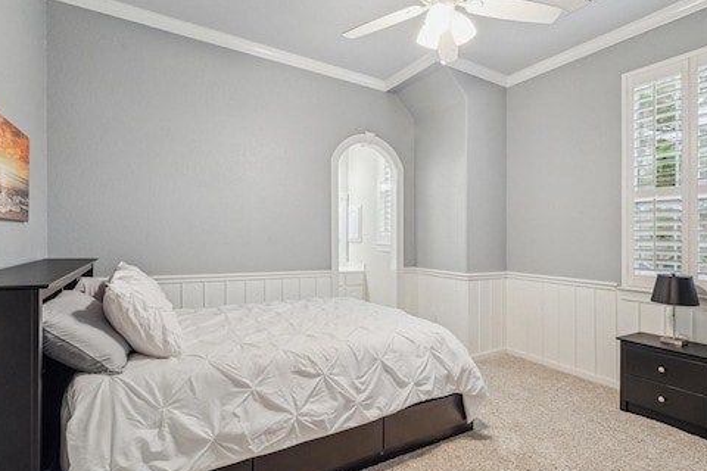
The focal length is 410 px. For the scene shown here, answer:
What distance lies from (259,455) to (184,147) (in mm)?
2543

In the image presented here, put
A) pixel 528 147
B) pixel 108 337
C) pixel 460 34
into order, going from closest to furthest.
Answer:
pixel 108 337
pixel 460 34
pixel 528 147

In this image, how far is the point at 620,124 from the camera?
3.20 metres

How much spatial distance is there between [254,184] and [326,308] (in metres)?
1.41

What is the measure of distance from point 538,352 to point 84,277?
3812mm

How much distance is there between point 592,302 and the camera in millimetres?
3395

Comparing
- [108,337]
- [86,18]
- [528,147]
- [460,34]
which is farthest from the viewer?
[528,147]

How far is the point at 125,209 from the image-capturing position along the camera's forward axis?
10.7ft

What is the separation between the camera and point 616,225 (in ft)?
10.6

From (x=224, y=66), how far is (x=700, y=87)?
3.68 m

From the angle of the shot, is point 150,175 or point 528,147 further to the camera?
point 528,147

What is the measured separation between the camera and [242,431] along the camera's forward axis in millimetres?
1789

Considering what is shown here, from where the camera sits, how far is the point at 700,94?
2.68 meters

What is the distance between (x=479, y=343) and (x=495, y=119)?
2.34 metres

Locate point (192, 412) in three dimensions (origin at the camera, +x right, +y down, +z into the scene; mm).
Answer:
(-664, 741, 1735)

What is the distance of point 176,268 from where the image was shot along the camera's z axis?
344cm

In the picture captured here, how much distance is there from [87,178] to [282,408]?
2367mm

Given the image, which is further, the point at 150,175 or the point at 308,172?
the point at 308,172

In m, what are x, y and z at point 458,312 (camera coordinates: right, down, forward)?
(1.09, 0.79, 4.07)

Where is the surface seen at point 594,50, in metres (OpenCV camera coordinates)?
(2.09, -1.60, 3.38)

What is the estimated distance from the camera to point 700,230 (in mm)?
2655

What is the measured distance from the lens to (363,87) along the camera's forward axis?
437cm

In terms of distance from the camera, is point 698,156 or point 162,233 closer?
point 698,156
